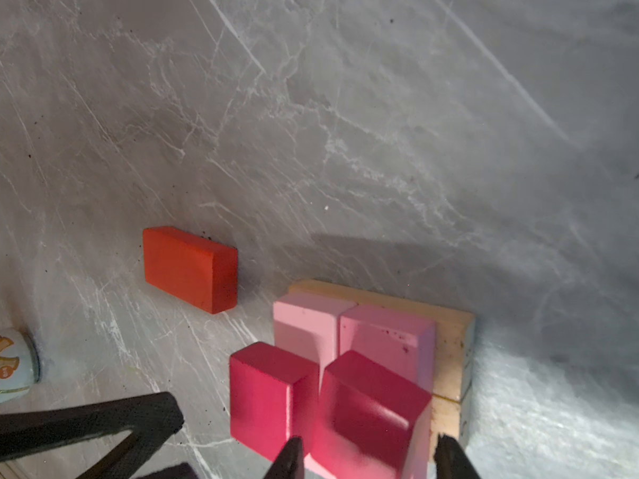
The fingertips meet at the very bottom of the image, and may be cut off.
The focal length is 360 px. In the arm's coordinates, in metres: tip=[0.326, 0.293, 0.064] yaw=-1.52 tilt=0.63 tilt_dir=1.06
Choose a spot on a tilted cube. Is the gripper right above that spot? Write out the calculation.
Tilted cube: pixel (372, 416)
Going straight down, the gripper lands at: (375, 447)
Offset right in the picture ≈ -0.002 m
Offset up in the picture ≈ 0.007 m
Picture right, in the arm's axes = (cos(yaw), sin(yaw)) = (cos(-1.52), sin(-1.52)) = (0.051, -0.999)
Picture up, in the arm's axes = (-sin(yaw), cos(yaw)) = (0.999, 0.051)
Move = offset right * picture right + offset up * picture up = -0.002 * (0.051, -0.999) + 0.007 * (0.999, 0.051) = (0.007, 0.002) m
Goal = tip + move = (0.326, 0.293) + (0.007, 0.002) = (0.333, 0.295) m
Distance to move = sqrt(0.007^2 + 0.002^2) = 0.007 m
Lined up (within 0.02 m)? 0.007 < 0.02, so yes
